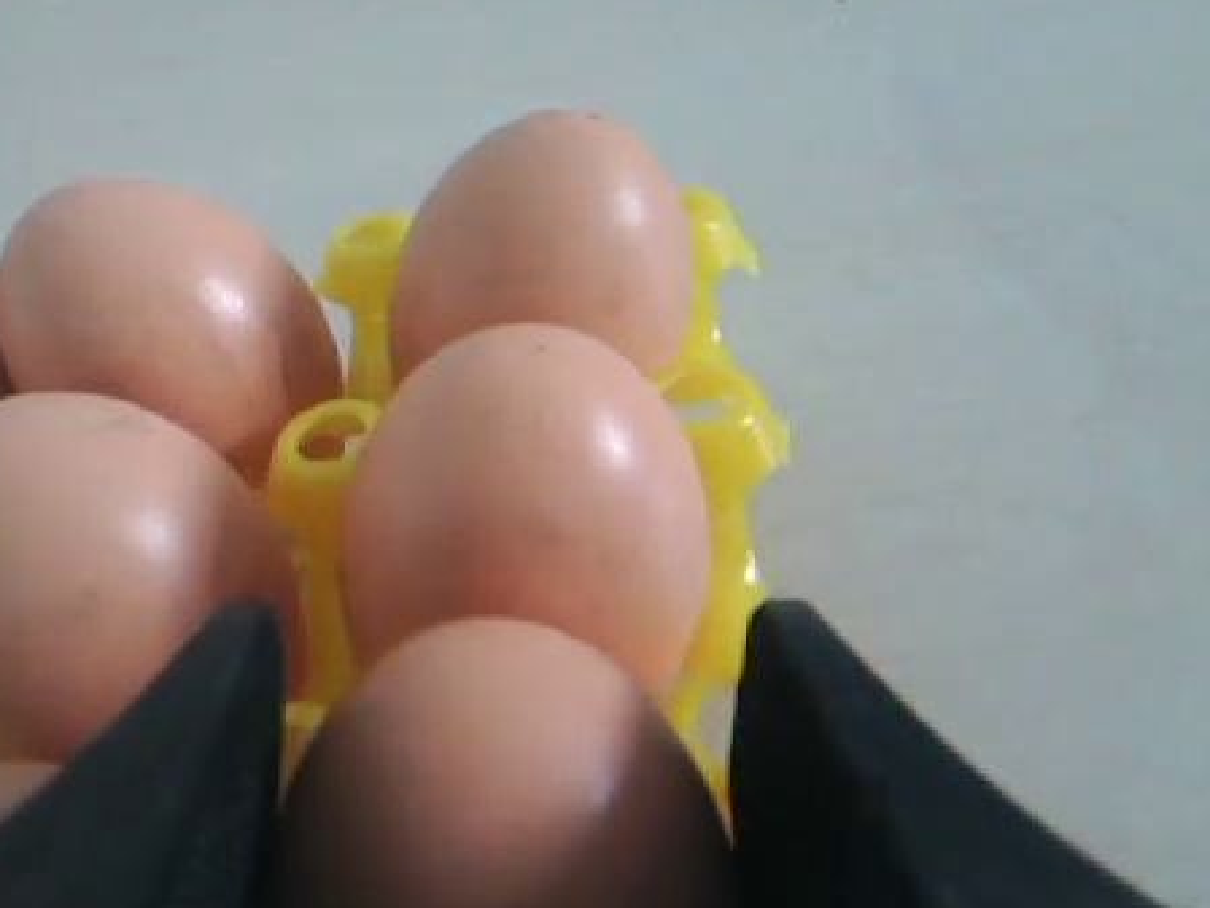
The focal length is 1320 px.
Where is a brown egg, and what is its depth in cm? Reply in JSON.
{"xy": [502, 868], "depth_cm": 8.7}
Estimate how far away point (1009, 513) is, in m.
0.205
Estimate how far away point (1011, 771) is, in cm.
17.4
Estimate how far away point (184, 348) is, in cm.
18.2
